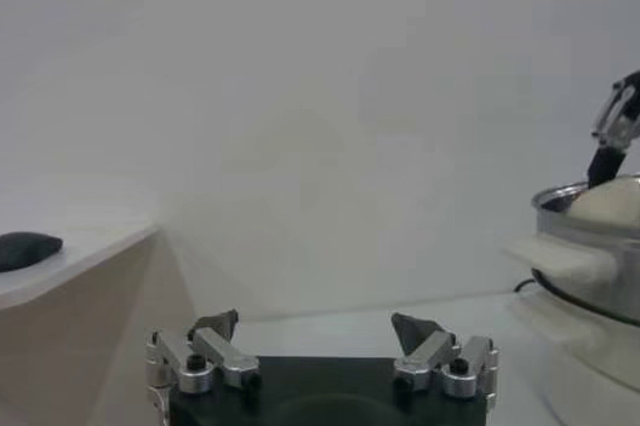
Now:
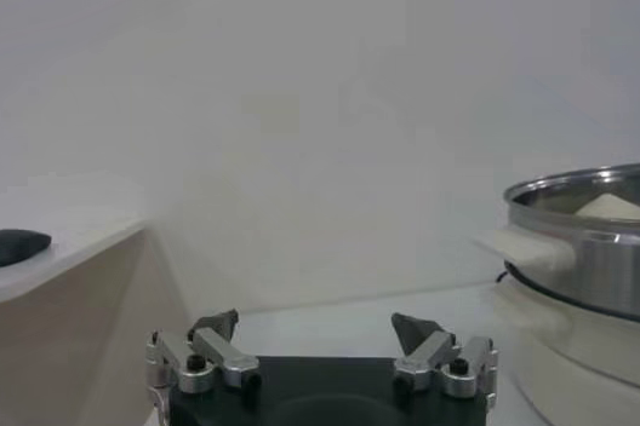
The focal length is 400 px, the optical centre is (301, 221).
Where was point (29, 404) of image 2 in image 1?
[37, 409]
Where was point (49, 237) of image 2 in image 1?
[60, 241]
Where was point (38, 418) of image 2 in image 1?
[45, 422]
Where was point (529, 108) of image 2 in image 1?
[550, 112]
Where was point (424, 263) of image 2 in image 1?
[441, 270]
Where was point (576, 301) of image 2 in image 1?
[614, 315]
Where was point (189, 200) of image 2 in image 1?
[201, 203]
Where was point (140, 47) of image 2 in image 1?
[153, 49]
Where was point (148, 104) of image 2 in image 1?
[161, 106]
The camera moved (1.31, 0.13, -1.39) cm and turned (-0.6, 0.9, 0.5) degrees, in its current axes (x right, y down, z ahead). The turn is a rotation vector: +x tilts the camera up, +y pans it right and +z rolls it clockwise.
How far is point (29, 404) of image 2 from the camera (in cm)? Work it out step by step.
In image 1: (37, 409)
Lens distortion: small
Corrected for the turn = (37, 409) rotated by (0.6, -0.9, -0.5) degrees = (31, 408)
Parallax in y = 408 - 404 = 4 px, too small to triangulate
Estimated depth ≈ 84.9 cm
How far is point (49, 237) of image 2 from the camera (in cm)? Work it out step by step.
In image 1: (60, 241)
Lens distortion: small
Corrected for the turn = (60, 241) rotated by (0.6, -0.9, -0.5) degrees = (52, 239)
Parallax in x = 52 - 49 = 3 px, too small to triangulate
Estimated depth ≈ 58.5 cm
